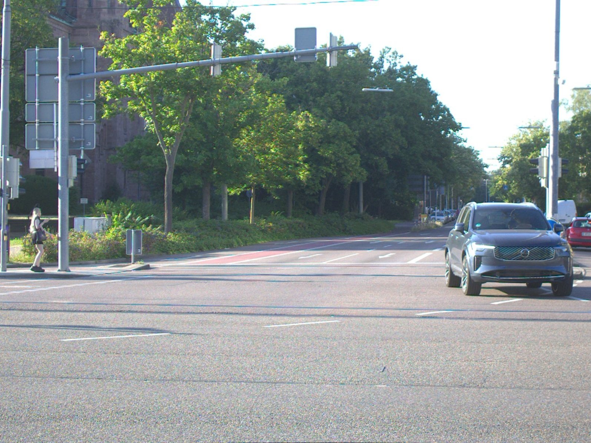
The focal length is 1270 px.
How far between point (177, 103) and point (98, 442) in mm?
58991

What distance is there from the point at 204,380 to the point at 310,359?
1939 millimetres

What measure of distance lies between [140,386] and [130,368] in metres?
1.17

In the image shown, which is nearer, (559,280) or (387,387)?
(387,387)

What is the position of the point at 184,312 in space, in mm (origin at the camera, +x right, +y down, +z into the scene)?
(-1673, 1362, 19094)

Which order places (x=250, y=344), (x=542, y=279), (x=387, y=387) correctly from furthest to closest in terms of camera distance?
(x=542, y=279)
(x=250, y=344)
(x=387, y=387)

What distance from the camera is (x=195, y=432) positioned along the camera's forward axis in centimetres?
841

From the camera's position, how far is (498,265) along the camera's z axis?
22.9m

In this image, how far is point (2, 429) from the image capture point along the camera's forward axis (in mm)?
8524

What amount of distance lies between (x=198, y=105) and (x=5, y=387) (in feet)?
161

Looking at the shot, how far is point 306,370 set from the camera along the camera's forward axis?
11.6 m

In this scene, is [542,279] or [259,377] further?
[542,279]

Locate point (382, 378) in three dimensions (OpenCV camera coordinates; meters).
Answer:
(0.75, 1.36, 10.98)

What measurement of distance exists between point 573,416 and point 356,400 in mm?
1674

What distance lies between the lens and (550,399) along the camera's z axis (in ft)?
32.5

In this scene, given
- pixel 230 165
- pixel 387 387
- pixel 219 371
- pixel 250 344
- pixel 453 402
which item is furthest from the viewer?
pixel 230 165

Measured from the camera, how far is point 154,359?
12570mm

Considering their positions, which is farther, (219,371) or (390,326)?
(390,326)

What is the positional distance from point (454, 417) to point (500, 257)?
14.0 metres

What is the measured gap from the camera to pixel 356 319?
18.0 metres

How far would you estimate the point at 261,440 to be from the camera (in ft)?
26.9

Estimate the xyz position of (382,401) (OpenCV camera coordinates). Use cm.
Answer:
(66, 136, 961)

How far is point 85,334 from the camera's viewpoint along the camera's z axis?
14.9 m
